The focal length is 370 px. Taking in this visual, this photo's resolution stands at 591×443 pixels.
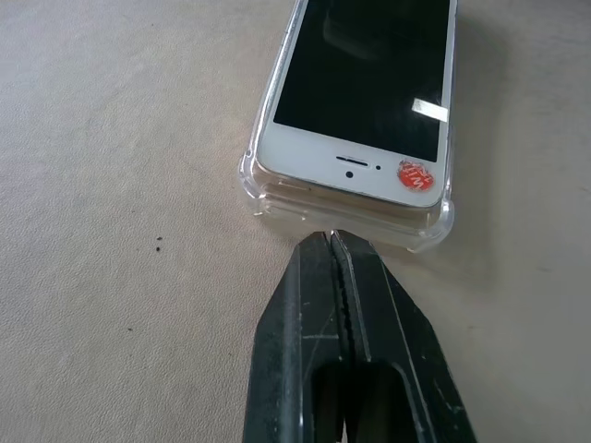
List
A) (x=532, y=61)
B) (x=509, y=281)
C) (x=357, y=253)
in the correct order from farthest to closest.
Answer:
(x=532, y=61), (x=509, y=281), (x=357, y=253)

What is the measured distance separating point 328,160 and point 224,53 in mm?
69

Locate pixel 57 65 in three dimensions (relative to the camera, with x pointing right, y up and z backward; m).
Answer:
(-0.085, 0.056, -0.128)

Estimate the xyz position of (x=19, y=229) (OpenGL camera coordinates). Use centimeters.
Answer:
(-7.9, -0.2, -10.2)

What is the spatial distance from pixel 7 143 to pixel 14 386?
0.07 metres

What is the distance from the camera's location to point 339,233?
0.10m

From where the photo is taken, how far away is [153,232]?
0.11m

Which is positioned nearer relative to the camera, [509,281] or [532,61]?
[509,281]

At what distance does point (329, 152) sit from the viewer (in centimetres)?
10.3

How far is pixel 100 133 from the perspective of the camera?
4.64 inches

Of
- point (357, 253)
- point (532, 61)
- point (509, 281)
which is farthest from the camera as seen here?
point (532, 61)

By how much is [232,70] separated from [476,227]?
0.10 meters

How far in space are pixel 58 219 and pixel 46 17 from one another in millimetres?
88

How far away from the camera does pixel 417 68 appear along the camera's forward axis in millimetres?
119

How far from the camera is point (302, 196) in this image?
10.2 cm

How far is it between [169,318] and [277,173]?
0.05m

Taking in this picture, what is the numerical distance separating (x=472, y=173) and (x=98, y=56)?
0.459 feet

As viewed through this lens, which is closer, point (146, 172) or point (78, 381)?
point (78, 381)

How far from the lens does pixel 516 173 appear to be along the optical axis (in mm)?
124

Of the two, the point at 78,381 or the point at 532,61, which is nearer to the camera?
the point at 78,381

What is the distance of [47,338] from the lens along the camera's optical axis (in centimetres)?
9.1

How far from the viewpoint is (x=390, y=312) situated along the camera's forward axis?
0.06m

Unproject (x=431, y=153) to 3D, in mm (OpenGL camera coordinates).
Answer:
(40, 20, -106)
